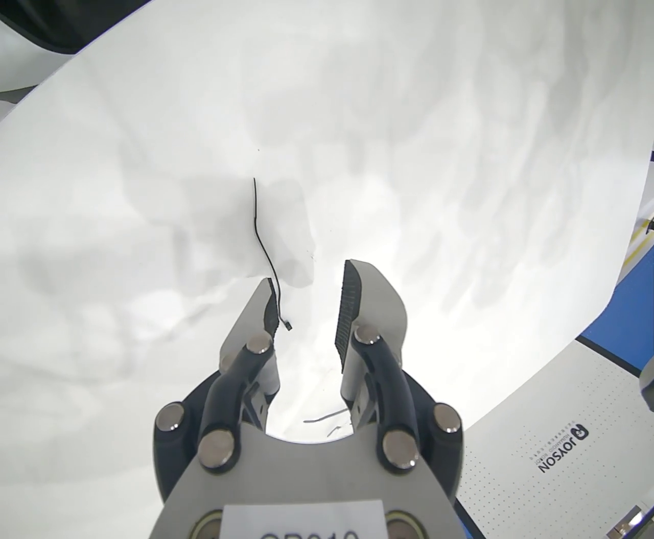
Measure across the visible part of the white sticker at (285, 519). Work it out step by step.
Actual size ≈ 3.3 cm
Opposite edges: (222, 519), (384, 519)
Size in pixels = 384 - 222 = 162 px
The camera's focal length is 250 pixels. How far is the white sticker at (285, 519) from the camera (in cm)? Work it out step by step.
Depth = focal length · actual size / size in pixels = 250 · 3.3 / 162 = 5.1 cm
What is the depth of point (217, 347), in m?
0.164
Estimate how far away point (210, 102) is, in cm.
10.4
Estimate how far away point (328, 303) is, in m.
0.179
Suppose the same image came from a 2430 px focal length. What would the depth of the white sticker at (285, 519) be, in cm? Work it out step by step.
Depth = focal length · actual size / size in pixels = 2430 · 3.3 / 162 = 49.5 cm
